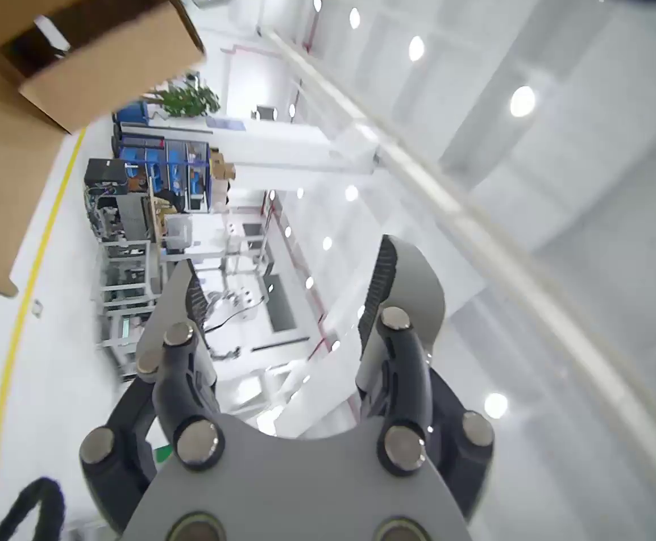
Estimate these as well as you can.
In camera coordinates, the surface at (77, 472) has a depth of 2.13 metres.
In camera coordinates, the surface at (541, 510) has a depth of 4.89 metres.
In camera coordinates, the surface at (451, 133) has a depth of 4.86 metres.
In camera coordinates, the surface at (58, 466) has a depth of 1.83 metres.
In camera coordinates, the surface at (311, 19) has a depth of 6.69 metres.
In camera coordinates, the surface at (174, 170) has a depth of 4.38 metres.
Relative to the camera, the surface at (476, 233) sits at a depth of 3.90 metres.
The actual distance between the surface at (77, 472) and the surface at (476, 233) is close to 5.14 metres.
